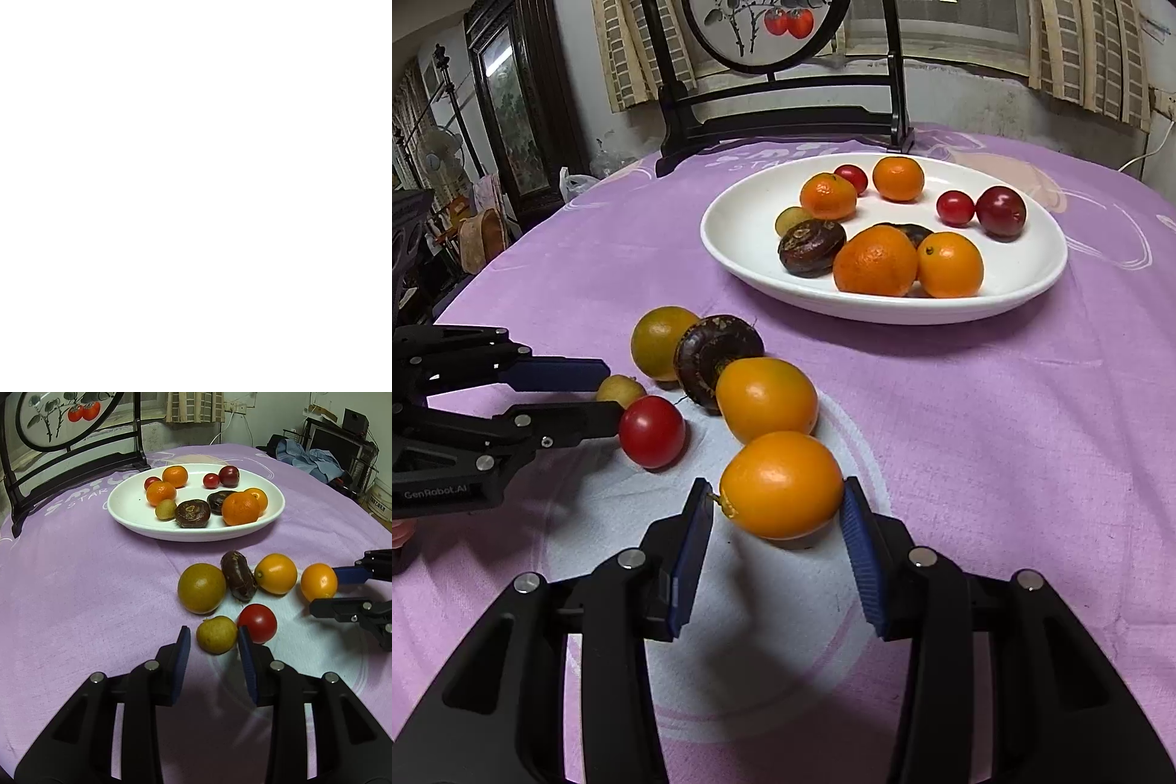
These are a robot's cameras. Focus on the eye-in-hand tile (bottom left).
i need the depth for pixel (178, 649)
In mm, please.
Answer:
The depth is 94 millimetres.
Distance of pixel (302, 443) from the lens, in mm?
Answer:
Roughly 985 millimetres.
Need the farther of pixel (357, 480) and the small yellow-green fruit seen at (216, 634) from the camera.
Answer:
Pixel (357, 480).
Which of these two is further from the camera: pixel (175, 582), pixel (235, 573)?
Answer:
The farther one is pixel (175, 582).
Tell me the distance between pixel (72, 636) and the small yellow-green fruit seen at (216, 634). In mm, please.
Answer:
I get 125 millimetres.
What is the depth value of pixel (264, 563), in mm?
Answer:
Pixel (264, 563) sits about 147 millimetres away.
